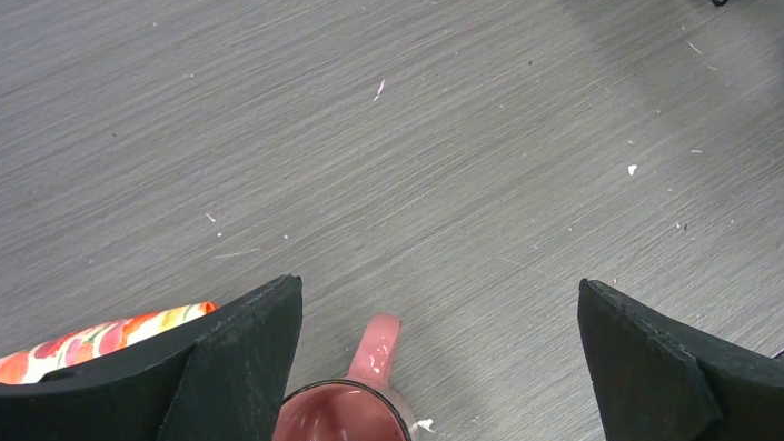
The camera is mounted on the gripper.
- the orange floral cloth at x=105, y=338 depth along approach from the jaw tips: 73 mm
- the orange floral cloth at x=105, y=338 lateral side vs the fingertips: Left
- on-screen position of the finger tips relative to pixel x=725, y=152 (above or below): Below
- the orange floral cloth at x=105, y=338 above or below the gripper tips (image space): Below
